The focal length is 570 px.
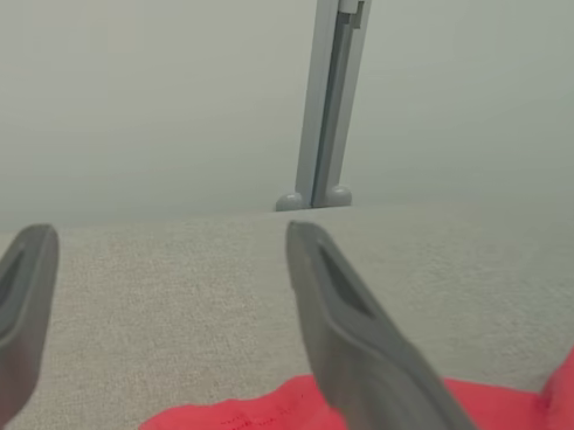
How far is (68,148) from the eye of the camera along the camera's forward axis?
0.687m

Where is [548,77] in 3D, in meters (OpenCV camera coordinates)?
(0.371, -0.199, 0.892)

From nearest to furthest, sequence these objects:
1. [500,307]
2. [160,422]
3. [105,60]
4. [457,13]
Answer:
1. [160,422]
2. [500,307]
3. [105,60]
4. [457,13]

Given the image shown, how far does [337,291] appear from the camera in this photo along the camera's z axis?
92mm

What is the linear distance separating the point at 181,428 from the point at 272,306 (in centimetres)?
12.7

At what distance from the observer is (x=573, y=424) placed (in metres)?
0.254

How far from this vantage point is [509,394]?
284 millimetres

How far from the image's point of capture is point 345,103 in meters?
0.809

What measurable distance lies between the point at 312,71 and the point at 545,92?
36.7 cm

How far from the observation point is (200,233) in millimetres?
468

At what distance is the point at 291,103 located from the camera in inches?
30.46

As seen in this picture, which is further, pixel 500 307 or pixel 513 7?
pixel 513 7

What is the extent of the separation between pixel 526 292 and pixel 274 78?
43.2 cm

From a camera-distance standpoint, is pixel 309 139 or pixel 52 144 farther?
pixel 309 139

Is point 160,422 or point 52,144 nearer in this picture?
point 160,422

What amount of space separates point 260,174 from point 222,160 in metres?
0.061

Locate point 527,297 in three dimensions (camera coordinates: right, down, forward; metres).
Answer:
(0.161, 0.056, 0.424)

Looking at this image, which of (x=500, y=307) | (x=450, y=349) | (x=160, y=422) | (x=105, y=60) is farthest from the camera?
(x=105, y=60)

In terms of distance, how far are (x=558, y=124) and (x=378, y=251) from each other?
0.608m

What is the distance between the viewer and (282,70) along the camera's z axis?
74.5cm

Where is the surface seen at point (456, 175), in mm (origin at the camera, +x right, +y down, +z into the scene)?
(252, -60, 929)

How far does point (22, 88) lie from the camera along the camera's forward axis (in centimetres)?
63.3

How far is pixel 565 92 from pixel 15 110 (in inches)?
30.69
